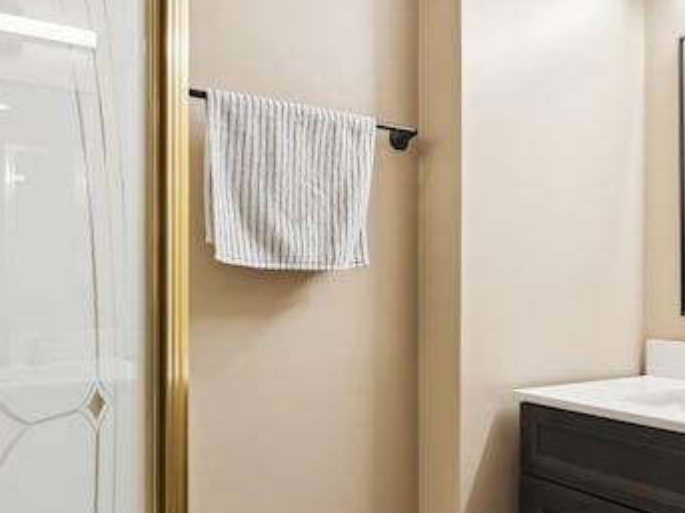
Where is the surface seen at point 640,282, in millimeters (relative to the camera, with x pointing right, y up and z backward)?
(900, -84, -1878)

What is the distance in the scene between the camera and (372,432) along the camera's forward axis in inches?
59.3

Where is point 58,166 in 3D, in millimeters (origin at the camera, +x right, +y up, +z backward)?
(-434, 136, -895)

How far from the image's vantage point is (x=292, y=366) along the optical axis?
1.39 metres

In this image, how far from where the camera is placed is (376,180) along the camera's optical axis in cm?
156

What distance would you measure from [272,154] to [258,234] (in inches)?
7.0

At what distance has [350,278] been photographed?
4.92 feet

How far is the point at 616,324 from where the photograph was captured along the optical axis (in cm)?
179

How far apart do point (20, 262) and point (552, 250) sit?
131 cm

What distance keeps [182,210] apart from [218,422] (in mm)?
495

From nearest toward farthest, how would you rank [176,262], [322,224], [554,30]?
[176,262]
[322,224]
[554,30]

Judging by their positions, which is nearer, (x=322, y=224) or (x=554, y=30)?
(x=322, y=224)

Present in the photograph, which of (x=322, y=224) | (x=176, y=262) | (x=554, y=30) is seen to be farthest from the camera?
(x=554, y=30)

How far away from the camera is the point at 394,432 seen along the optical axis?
1.55 metres

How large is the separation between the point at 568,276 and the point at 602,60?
0.64 m

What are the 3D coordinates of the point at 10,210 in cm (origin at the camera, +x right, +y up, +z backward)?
(-48, 7, -84)

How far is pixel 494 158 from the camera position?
1.54 m

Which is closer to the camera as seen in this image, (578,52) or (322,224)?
(322,224)

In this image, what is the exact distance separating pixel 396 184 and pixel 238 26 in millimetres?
546

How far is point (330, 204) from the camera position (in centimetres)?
139

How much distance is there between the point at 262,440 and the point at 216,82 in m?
0.81

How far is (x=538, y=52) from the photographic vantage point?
1.65 m

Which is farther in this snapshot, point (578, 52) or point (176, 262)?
point (578, 52)
